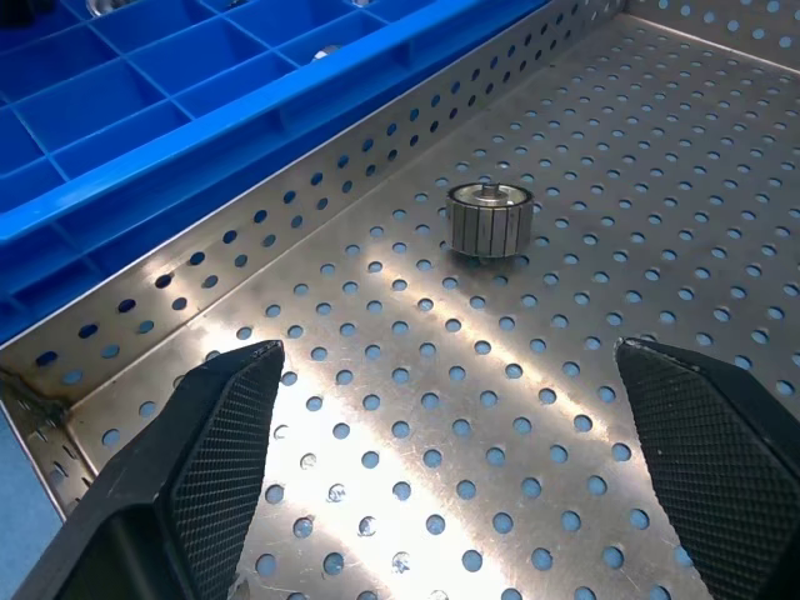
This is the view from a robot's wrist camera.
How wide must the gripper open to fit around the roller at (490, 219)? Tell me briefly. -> Just about 3.6 cm.
